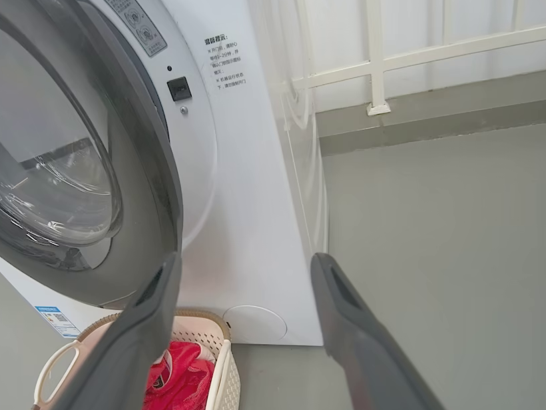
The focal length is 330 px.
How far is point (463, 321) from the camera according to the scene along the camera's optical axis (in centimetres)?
58.1

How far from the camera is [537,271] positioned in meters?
0.64

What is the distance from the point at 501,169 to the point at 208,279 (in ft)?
2.79

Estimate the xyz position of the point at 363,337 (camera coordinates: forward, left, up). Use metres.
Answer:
(0.076, -0.021, -0.030)

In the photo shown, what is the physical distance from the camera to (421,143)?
1151 millimetres

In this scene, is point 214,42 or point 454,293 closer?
point 214,42

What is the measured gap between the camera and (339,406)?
49.4 centimetres

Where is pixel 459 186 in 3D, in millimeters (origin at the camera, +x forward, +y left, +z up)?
(910, -479, 46)

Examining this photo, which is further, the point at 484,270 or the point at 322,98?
the point at 322,98

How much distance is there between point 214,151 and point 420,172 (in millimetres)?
792

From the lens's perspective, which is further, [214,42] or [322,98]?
[322,98]

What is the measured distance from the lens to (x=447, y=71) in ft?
4.07

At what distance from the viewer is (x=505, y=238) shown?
72.4 cm

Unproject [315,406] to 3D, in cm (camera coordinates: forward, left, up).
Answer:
(50.2, -6.8, -32.0)

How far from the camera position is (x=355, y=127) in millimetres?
1188

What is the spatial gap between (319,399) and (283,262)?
24.4cm

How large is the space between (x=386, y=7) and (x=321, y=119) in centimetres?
39.2

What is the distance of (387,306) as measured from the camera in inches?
25.10

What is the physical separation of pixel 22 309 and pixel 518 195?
4.466ft

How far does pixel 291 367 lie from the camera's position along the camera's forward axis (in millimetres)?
564

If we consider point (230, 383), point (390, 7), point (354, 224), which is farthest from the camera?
point (390, 7)

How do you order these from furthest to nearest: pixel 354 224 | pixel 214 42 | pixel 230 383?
1. pixel 354 224
2. pixel 230 383
3. pixel 214 42

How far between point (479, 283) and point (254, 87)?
0.57 metres
